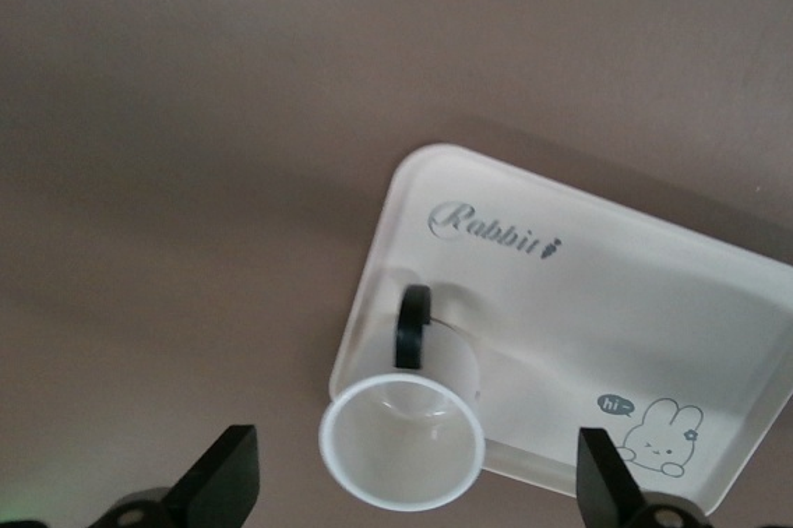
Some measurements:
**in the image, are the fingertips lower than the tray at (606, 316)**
Yes.

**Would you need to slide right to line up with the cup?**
No.

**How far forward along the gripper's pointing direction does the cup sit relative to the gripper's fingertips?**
The approach-axis offset between the TCP and the cup is 0.207 m.

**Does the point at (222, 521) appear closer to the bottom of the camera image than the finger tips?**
Yes.

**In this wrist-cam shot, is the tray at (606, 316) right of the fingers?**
Yes.

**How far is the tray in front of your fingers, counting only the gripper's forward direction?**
Along the tool axis, the tray sits beyond the tool tip by 0.209 m.

